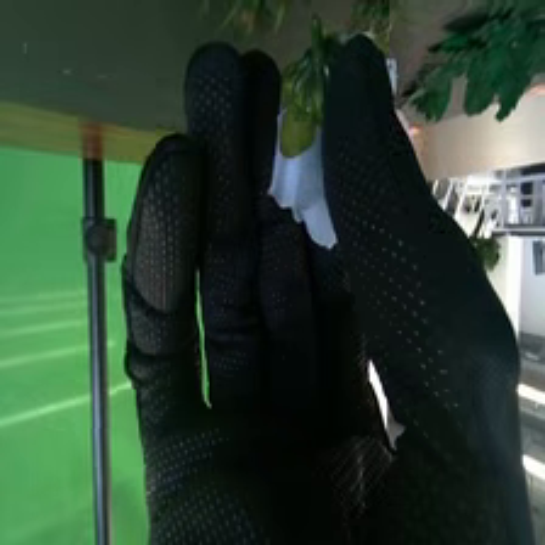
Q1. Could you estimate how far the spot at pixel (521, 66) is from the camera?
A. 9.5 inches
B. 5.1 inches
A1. B

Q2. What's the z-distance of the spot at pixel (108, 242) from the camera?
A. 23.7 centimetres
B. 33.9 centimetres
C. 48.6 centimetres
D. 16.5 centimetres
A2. B

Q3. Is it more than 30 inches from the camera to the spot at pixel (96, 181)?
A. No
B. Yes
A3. A

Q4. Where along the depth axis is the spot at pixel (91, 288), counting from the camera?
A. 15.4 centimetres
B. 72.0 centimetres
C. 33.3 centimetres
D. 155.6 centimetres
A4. C

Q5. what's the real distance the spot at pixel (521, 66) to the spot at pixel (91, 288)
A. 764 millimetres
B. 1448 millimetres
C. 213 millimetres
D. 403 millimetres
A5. D

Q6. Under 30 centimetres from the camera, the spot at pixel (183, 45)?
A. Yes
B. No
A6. A

